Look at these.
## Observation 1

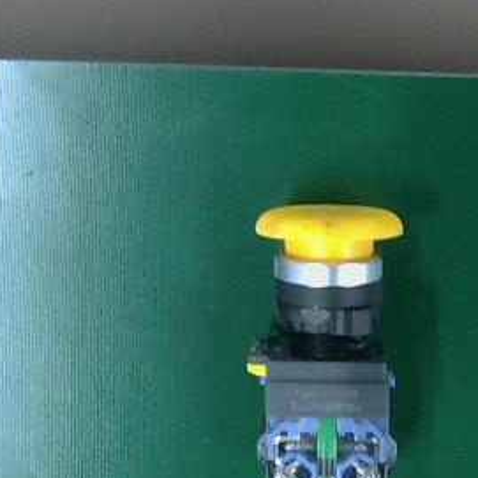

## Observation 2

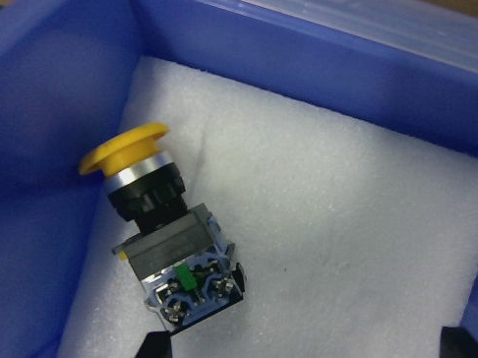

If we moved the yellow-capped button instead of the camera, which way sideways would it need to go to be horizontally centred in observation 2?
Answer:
right
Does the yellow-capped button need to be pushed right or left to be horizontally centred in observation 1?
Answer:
left
